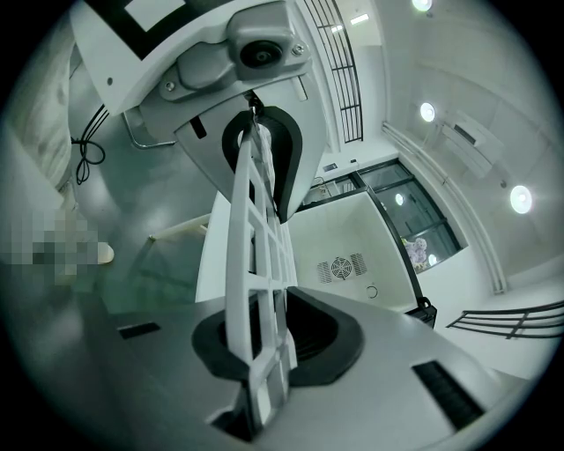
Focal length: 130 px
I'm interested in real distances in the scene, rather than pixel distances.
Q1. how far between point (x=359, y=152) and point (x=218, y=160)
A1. around 532.2 centimeters

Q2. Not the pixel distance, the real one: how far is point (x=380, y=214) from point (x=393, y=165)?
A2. around 521.3 centimeters

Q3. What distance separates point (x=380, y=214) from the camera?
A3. around 35.0 centimeters

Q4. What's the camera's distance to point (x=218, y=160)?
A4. around 7.6 centimeters

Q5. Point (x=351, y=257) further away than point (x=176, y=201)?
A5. no

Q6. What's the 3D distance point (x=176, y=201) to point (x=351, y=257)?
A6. around 113.1 centimeters

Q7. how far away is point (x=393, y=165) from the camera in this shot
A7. around 356.7 centimeters

